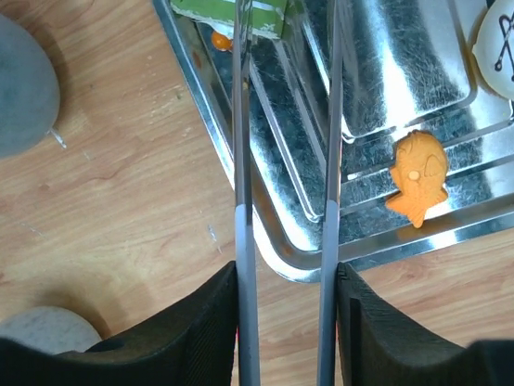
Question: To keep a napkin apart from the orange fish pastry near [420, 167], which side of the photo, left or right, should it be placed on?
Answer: Left.

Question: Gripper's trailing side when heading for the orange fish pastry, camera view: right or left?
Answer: Left.

